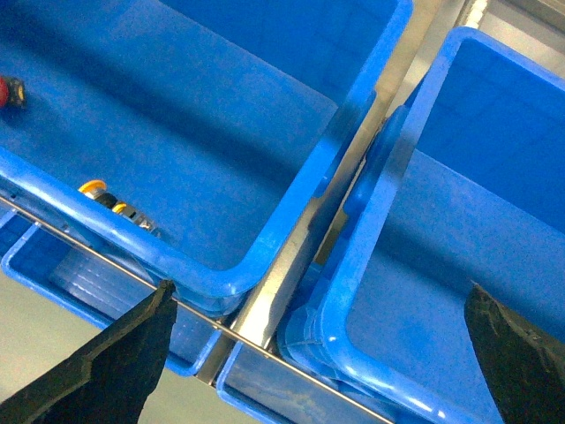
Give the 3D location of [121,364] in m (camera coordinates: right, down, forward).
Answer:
(-0.035, 0.030, 0.073)

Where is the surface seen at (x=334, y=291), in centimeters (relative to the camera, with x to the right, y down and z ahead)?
(2.6, 4.0, 20.1)

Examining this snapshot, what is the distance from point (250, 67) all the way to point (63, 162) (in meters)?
0.243

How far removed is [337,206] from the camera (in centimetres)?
38.3

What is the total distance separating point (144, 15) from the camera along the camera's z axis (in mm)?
444

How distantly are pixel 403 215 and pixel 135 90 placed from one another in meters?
0.353

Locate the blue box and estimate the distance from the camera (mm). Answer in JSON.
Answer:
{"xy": [291, 203], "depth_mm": 212}

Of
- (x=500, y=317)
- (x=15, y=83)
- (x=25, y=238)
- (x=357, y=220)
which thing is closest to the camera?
(x=500, y=317)

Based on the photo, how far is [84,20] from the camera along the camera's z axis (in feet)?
1.395

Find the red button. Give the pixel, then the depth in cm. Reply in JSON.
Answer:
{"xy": [3, 91], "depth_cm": 35.9}

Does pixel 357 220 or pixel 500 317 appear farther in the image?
pixel 357 220

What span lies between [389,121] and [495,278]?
25.5cm

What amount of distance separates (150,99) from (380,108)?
0.920 ft

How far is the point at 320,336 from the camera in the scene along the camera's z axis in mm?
190

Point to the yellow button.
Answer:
(105, 200)

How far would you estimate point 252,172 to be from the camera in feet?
1.316

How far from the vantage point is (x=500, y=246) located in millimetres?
449

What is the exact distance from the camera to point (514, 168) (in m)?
0.424

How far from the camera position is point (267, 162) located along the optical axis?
0.409m

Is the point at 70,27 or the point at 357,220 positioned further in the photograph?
the point at 70,27
